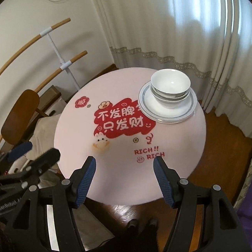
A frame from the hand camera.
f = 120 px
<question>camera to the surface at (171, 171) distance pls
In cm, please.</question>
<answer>9.0 cm</answer>
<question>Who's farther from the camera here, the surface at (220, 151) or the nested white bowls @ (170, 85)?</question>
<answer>The surface at (220, 151)</answer>
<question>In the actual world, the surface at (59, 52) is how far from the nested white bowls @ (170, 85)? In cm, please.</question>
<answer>149.9 cm</answer>
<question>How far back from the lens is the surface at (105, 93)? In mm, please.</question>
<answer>506 mm</answer>
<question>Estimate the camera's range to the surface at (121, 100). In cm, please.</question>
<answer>46.2 cm</answer>
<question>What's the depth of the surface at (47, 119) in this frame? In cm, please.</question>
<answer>85.2 cm</answer>
